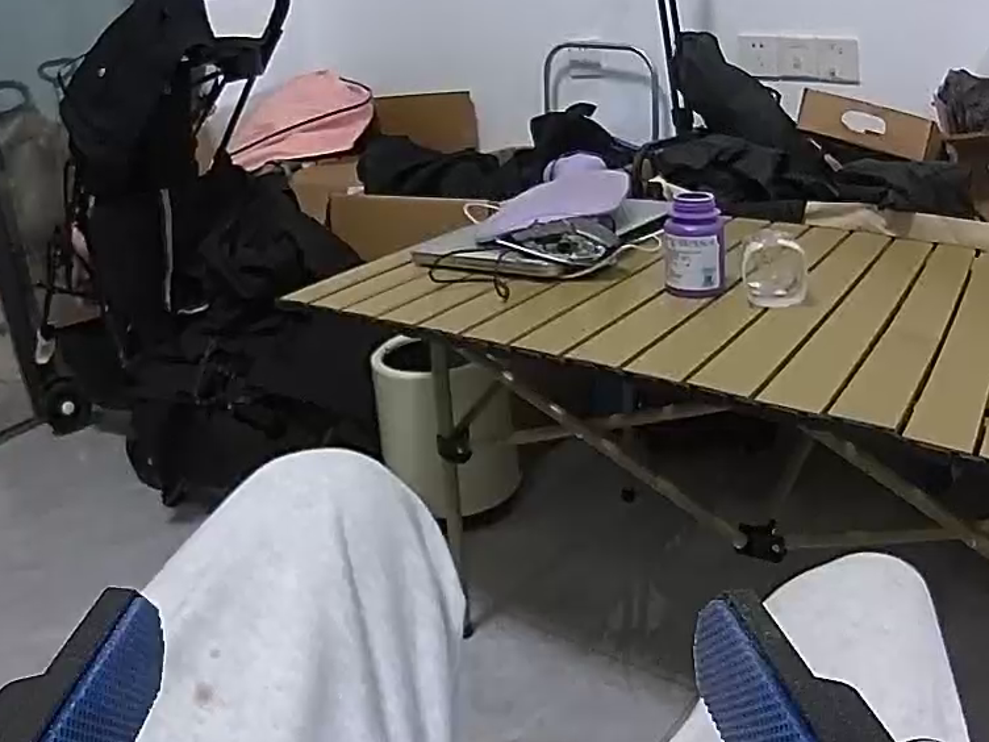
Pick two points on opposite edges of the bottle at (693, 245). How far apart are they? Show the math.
Physical size ≈ 10.2 cm
Opposite edges: (693, 192), (693, 295)
Size in pixels = 295 - 192 = 103 px
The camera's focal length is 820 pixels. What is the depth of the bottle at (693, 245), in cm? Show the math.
Distance = focal length × physical size / size in pixels = 820 × 10.2 / 103 = 81.2 cm
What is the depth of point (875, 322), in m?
0.67
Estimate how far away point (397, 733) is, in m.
0.34
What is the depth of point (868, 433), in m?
0.51
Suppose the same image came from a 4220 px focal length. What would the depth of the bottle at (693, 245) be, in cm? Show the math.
Distance = focal length × physical size / size in pixels = 4220 × 10.2 / 103 = 417.9 cm
